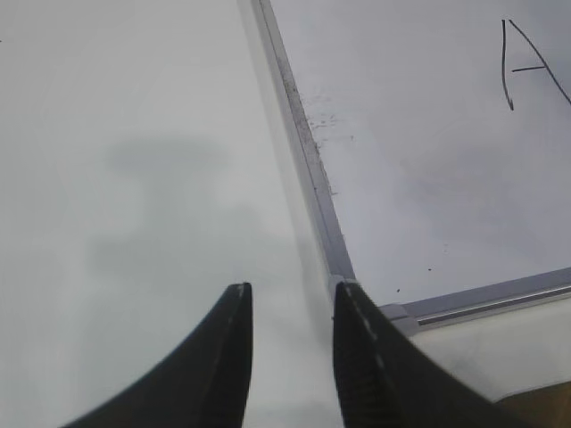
- Give me the range from the camera to pixel (x=556, y=230).
- Somewhere near 319mm.
- Give me the difference in range between pixel (x=426, y=251) and pixel (x=372, y=329), the first being farther.
- 224mm farther.
- So is pixel (x=363, y=193) further from the camera than 700mm, would you say? Return a boolean.
- false
- Depth of pixel (x=310, y=409) from the viewer?
- I'd estimate 270mm.
- Work out how far pixel (x=359, y=200) is from the camera's viewpoint.
- About 339mm from the camera.
